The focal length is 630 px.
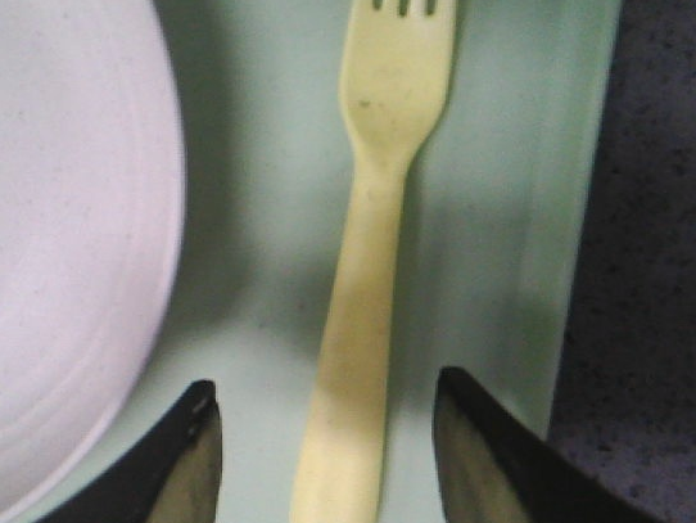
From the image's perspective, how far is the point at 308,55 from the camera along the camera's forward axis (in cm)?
15.3

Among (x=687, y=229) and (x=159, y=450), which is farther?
(x=687, y=229)

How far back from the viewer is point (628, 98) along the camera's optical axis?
0.150 m

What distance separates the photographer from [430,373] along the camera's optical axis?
161mm

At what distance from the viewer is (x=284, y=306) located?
0.161 metres

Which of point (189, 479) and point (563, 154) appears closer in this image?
point (189, 479)

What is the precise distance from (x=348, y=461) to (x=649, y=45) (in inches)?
4.75

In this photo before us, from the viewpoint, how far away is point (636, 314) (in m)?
0.156

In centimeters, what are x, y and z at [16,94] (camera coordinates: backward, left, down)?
(-15.4, 8.2, -4.1)

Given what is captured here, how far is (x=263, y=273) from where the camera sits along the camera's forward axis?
0.526ft

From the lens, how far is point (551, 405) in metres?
0.156

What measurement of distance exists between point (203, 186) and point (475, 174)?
0.222ft

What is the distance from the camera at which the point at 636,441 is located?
16.1 centimetres

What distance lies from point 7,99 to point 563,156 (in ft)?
0.442

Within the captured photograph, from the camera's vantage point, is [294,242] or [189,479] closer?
[189,479]

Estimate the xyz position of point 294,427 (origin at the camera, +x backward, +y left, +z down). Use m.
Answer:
(-0.165, 0.014, 0.043)

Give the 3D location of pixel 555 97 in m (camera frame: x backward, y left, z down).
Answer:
(-0.147, -0.048, -0.038)

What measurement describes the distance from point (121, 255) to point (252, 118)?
1.82 inches

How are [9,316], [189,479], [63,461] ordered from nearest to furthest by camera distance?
[189,479], [63,461], [9,316]

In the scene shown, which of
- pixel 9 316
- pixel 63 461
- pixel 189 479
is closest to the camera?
pixel 189 479

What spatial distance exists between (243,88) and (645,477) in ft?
0.454

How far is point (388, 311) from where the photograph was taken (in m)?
0.152
